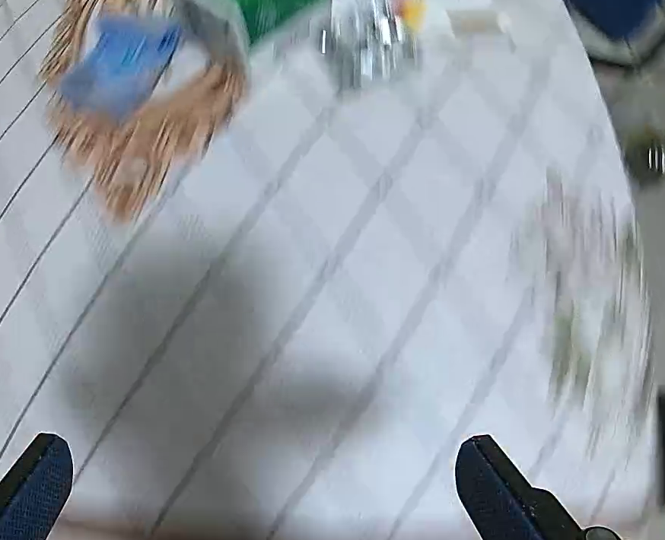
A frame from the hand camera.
(1) how far between pixel [177, 485] and pixel [240, 297]
Use millimeters. Roughly is fine. Number only.
Solution: 113
(2) how far between pixel [150, 15] and pixel [606, 177]
Use millimeters. Roughly is fine. Number only.
Solution: 365
(3) how far between pixel [486, 17] and pixel [488, 110]
Use millimeters. Roughly is fine. Number only.
Solution: 97
(4) Quick one: pixel [177, 485] or pixel [606, 177], which is farther out from the camera?
Solution: pixel [606, 177]
(5) From the camera's point of view, is pixel [150, 15] or pixel [69, 367] farther away?
Solution: pixel [150, 15]
(6) Report the depth value at pixel [488, 110]. Use millimeters. Roughly is fine. Number only.
Solution: 297
(7) Could you estimate how far pixel [486, 17] is from the camera (millimeters)? Roughly is fine. Number only.
Solution: 323
